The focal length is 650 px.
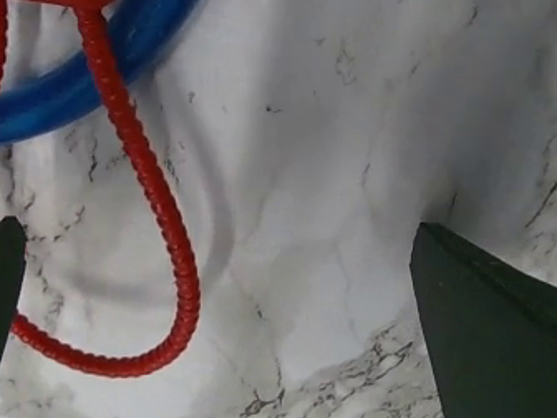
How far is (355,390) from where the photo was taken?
20.1 cm

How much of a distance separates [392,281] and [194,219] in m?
0.052

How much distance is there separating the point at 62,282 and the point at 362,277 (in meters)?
0.089

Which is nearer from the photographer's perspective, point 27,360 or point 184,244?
point 184,244

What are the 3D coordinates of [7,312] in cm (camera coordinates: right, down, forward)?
(-5.9, 2.3, 14.0)

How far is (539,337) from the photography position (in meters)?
0.090

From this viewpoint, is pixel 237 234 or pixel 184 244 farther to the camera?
pixel 237 234

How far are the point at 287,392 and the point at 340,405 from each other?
0.017 meters

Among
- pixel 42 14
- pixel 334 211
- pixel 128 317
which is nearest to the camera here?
pixel 42 14

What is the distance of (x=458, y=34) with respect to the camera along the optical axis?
0.120 m

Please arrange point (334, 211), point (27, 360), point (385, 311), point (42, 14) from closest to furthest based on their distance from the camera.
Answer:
point (42, 14), point (334, 211), point (385, 311), point (27, 360)

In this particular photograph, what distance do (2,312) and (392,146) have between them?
3.55 inches

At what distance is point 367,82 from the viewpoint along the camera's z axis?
13.0 cm

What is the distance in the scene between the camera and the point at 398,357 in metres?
0.187

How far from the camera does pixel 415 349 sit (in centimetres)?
18.3

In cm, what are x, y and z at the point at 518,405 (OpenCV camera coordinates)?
(3.4, 2.8, 9.8)

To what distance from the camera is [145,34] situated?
12.0cm

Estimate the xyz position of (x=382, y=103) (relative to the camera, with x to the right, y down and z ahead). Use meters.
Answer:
(0.021, -0.022, 0.133)

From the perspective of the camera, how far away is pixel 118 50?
12.3 cm

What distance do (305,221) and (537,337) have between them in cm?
7.5

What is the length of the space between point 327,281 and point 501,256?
0.043 meters

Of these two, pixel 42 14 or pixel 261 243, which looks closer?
pixel 42 14

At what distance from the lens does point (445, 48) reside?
0.122 meters
